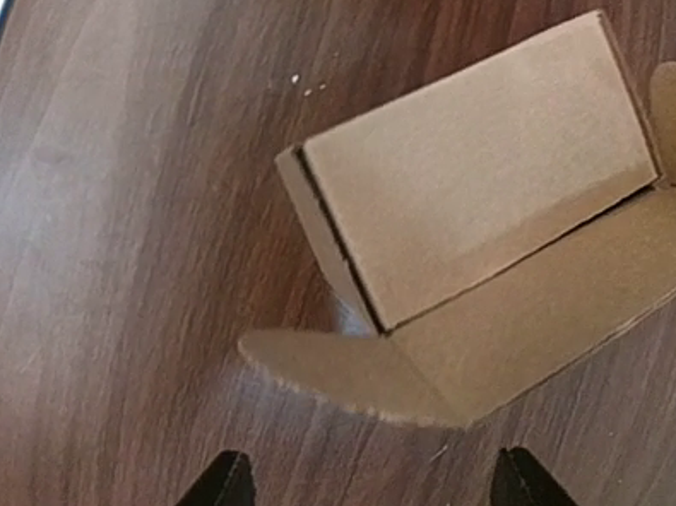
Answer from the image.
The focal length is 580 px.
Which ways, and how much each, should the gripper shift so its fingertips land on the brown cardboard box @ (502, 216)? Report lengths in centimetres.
4.2 to the right, 0.1 up and 9.8 forward
